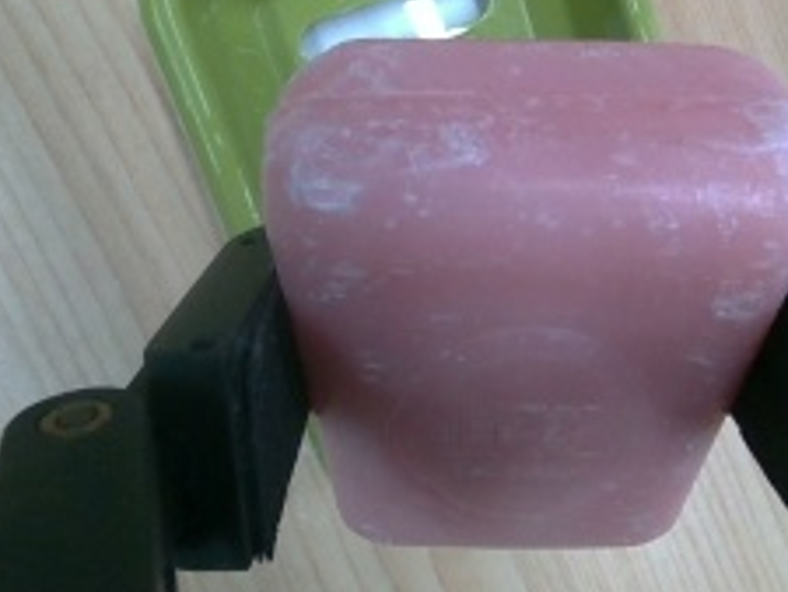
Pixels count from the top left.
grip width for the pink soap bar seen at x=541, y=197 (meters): 0.05
